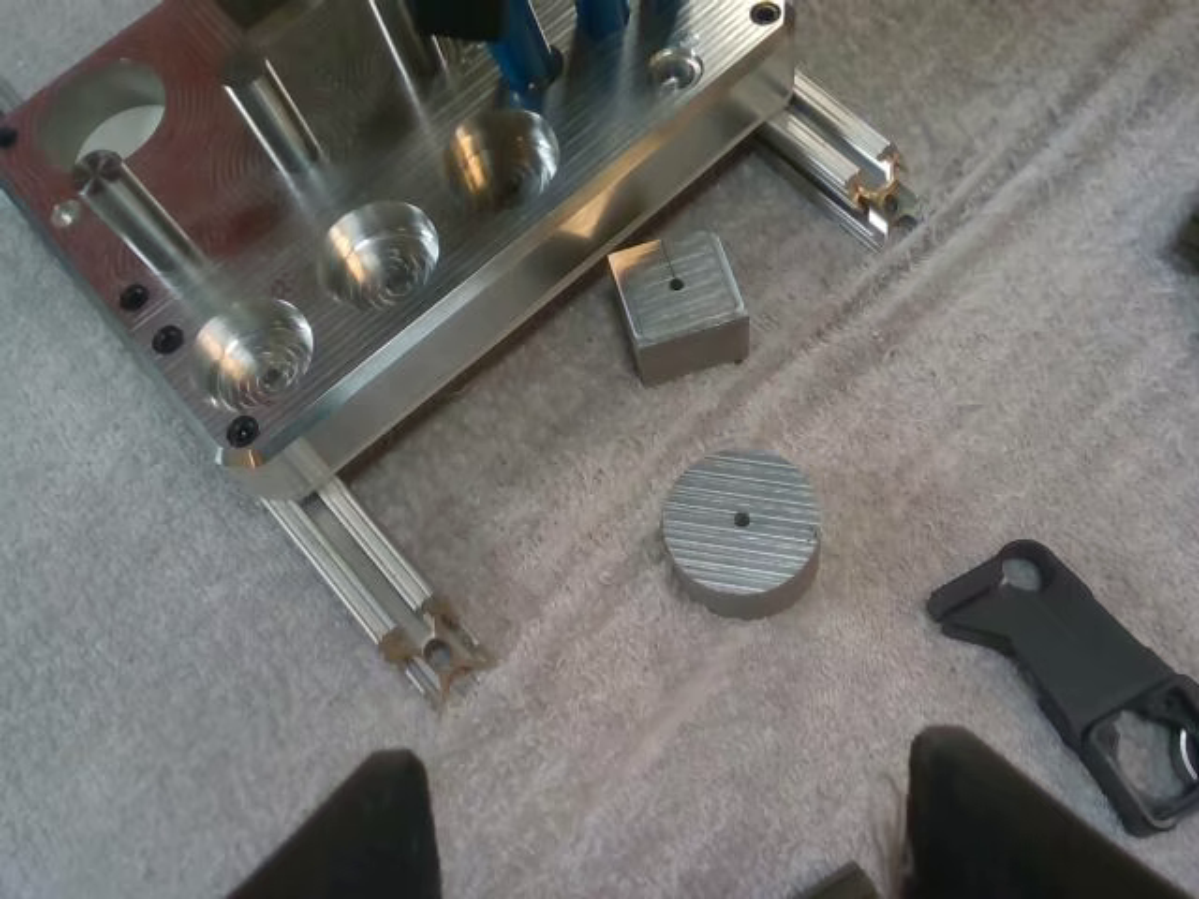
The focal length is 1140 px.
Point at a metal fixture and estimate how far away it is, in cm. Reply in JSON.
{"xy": [827, 148], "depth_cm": 41.2}
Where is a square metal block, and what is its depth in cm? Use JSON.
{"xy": [680, 298], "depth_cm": 38.9}
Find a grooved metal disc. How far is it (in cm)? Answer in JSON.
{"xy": [742, 514], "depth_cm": 35.7}
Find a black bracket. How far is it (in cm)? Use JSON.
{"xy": [1021, 604], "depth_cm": 35.1}
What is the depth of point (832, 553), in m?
0.378
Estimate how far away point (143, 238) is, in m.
0.372
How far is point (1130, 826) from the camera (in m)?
0.328
